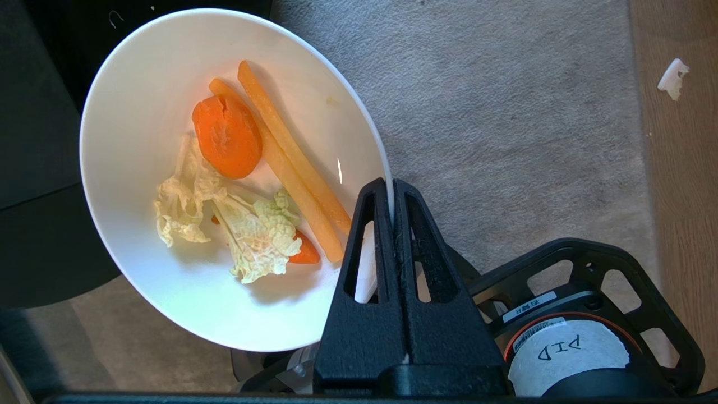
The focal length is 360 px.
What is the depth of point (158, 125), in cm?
14.9
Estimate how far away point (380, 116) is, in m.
0.740
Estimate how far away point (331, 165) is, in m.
0.153
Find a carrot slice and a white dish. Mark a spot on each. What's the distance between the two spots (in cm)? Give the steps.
Carrot slice: pixel (225, 127), depth ≈ 14.8 cm
White dish: pixel (262, 316), depth ≈ 16.2 cm
Offset in the image plane ≈ 8.3 cm
Depth offset = 16.2 − 14.8 = 1.4 cm
Straight-line distance = √(offset in the image plane² + depth offset²) = √(8.3² + 1.4²) = 8.4 cm
